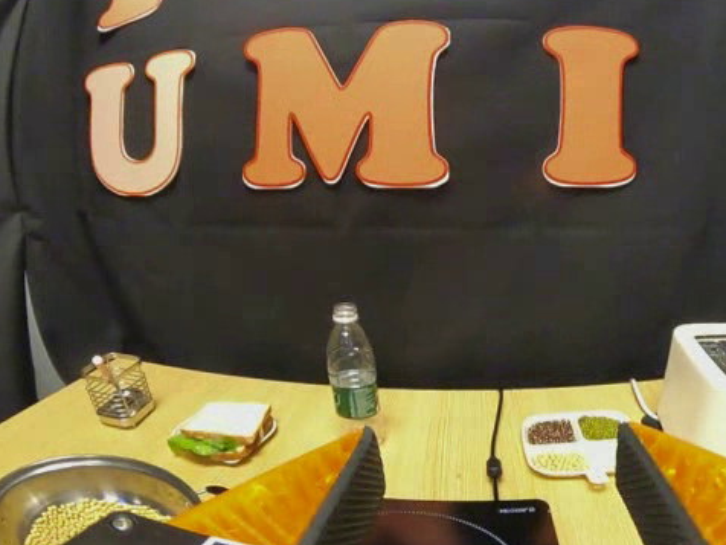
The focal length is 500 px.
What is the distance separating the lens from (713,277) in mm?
694

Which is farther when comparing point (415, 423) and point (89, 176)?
point (89, 176)

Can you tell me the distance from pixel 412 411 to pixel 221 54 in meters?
0.768

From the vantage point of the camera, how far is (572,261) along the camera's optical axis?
749mm

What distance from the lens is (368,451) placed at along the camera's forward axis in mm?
142

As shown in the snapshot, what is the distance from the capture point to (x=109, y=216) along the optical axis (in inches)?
36.41

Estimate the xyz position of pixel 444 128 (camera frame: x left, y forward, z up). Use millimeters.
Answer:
(-124, 741, 259)

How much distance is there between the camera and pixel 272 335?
896mm

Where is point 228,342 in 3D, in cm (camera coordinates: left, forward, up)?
(26.9, 92.4, -15.6)

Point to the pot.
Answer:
[78,507]

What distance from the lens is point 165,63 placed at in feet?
2.674

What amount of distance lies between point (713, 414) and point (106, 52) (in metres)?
1.236

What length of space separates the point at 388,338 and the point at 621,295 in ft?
1.354

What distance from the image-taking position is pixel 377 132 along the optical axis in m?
0.760

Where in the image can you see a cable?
(493, 431)

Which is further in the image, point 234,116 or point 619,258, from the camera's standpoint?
point 234,116

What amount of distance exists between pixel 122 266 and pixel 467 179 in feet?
2.384

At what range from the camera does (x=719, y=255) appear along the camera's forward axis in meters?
0.682

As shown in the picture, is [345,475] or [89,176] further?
[89,176]
